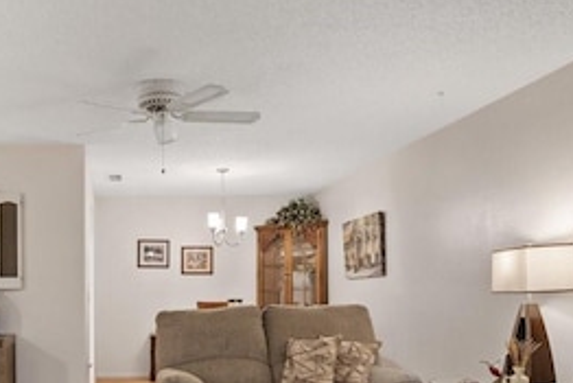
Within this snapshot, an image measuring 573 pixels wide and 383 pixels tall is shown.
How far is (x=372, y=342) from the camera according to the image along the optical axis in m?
4.46

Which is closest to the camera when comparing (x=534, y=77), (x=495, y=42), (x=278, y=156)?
(x=495, y=42)

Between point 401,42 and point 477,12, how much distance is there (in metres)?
0.39

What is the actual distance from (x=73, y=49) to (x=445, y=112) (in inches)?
111

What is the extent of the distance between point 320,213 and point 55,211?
3767 millimetres

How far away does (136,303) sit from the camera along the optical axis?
7.72m

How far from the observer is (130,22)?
2.95m

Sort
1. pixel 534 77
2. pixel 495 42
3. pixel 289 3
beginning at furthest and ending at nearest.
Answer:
pixel 534 77 → pixel 495 42 → pixel 289 3

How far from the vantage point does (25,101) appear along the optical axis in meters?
3.87

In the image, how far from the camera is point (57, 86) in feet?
12.0

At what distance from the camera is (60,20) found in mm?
2845

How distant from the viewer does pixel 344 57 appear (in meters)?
3.67

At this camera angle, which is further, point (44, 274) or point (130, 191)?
point (130, 191)

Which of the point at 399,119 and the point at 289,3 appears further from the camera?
the point at 399,119

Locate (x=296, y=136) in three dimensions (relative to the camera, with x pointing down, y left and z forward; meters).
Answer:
(-0.42, -0.03, 5.31)

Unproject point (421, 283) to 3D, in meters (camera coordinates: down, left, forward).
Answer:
(0.81, -1.07, 5.61)

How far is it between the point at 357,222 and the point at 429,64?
3122 mm

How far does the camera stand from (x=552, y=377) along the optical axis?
3.78m

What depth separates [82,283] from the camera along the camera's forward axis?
4.94m

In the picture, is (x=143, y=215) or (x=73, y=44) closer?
(x=73, y=44)

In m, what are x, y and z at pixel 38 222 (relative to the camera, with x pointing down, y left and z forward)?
(0.23, 2.08, 4.90)

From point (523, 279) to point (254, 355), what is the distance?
167cm

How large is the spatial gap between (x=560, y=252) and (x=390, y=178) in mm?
2565
